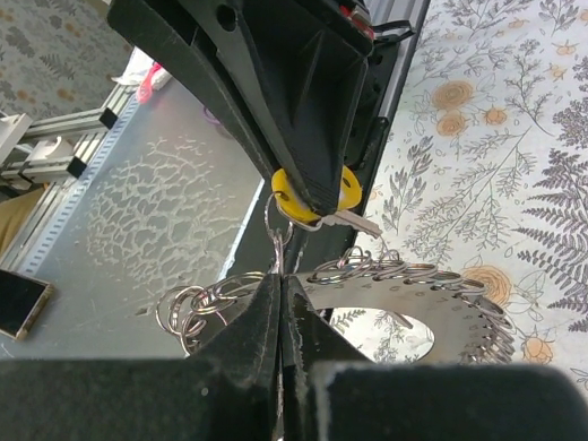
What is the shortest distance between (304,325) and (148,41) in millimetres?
140

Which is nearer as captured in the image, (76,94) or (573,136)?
(573,136)

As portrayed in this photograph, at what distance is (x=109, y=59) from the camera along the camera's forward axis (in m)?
2.143

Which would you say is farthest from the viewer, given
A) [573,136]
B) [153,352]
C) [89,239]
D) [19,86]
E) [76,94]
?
[76,94]

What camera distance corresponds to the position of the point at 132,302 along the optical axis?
494 mm

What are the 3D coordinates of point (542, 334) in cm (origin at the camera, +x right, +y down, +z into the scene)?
(16.8, 7.7, 29.9)

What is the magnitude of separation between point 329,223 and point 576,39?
15.61 inches

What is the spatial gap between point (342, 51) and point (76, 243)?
545 mm

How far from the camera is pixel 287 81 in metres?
0.180

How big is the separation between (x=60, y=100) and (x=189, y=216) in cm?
177.0

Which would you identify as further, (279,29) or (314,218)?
(279,29)

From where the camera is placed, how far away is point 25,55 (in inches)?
71.46

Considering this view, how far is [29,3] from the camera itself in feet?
5.984

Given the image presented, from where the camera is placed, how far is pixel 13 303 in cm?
57.8

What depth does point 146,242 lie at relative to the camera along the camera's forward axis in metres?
0.542

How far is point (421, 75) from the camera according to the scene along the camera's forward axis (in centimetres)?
49.0

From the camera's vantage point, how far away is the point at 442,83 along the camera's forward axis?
468 millimetres

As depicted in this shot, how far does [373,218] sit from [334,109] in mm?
235

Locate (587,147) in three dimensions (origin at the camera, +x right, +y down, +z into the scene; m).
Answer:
(0.235, -0.058, 0.358)

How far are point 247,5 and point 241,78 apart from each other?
3.2 centimetres

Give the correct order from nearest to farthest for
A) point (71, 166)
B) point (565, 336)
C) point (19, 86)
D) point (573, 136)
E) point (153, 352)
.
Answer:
point (565, 336)
point (573, 136)
point (153, 352)
point (71, 166)
point (19, 86)

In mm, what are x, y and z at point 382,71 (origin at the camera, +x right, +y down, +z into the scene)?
(100, -168, 504)
